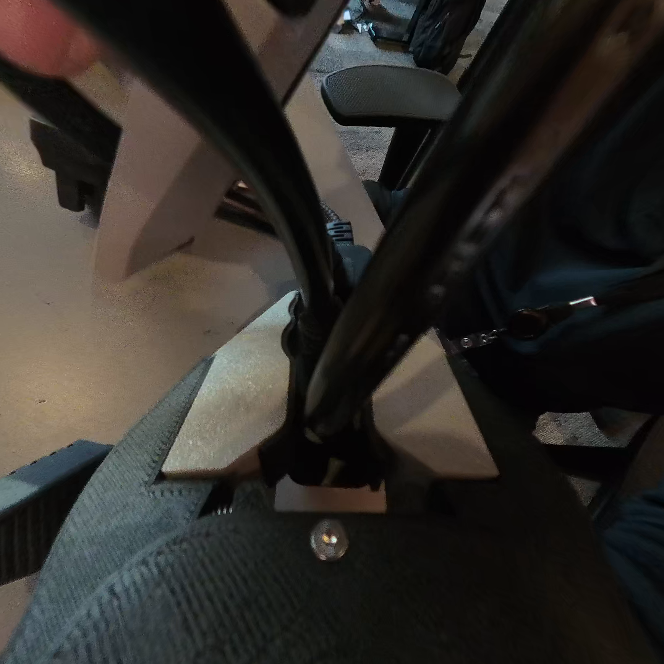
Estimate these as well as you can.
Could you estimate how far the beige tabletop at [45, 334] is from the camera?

It's 5.4 in away.

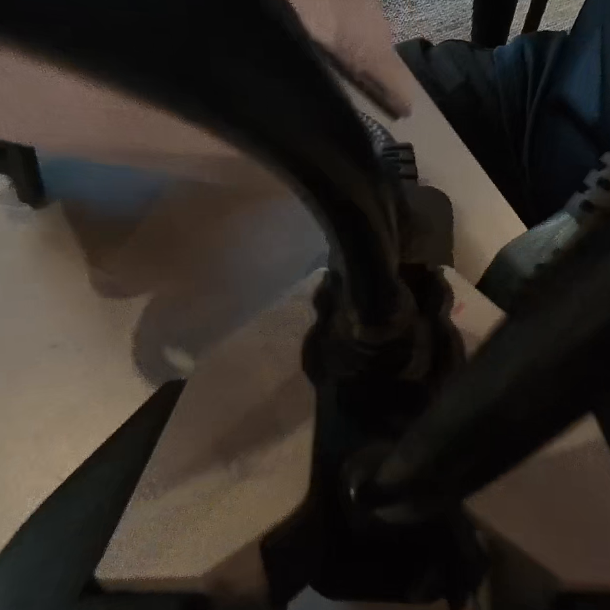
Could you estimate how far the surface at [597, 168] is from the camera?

It's 11.8 in away.

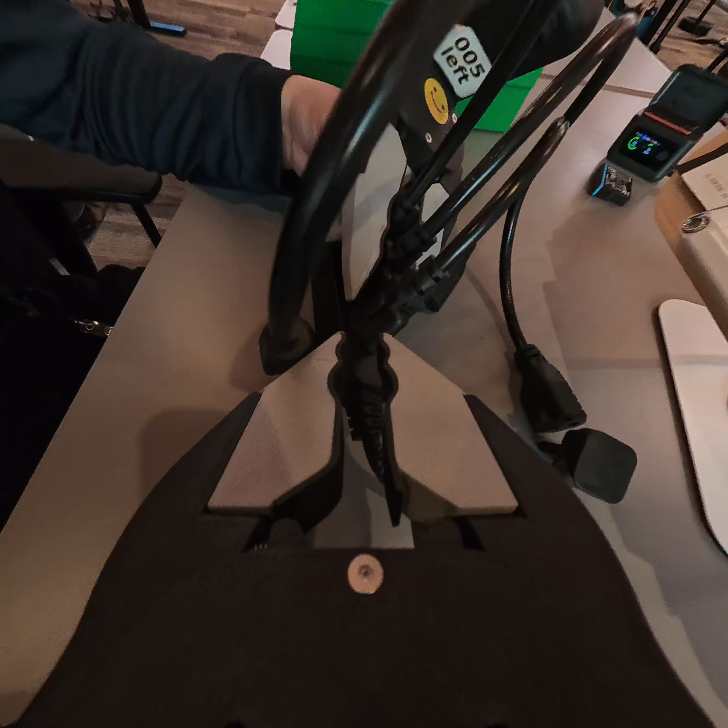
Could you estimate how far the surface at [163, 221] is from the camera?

It's 51.6 in away.

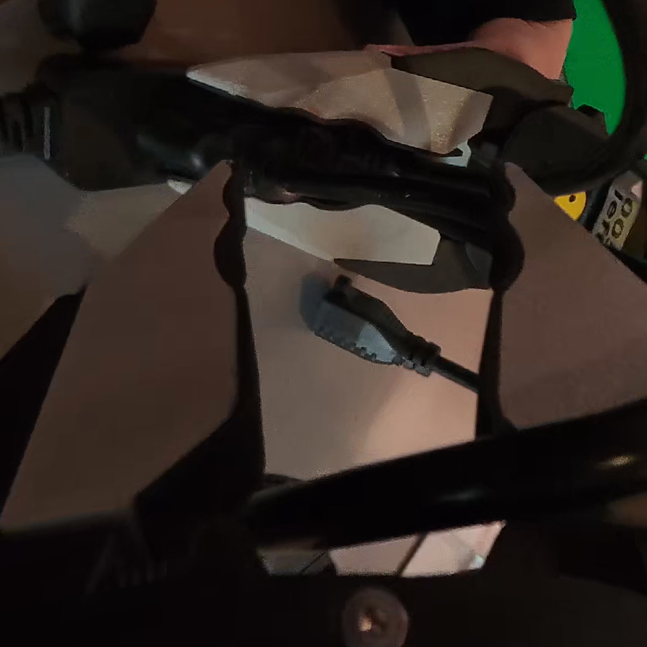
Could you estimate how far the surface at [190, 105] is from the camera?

It's 7.0 in away.

